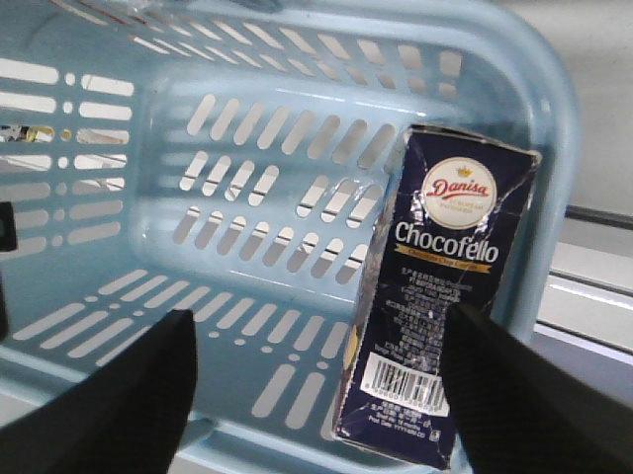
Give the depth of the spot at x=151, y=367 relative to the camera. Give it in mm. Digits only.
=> 88
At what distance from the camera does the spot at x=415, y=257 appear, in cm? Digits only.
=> 16.4
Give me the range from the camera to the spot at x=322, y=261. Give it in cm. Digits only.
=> 32.0
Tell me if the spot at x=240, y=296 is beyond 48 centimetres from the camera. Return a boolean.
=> false
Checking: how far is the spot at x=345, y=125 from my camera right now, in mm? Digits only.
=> 303
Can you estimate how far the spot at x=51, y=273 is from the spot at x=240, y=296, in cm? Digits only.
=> 11.4
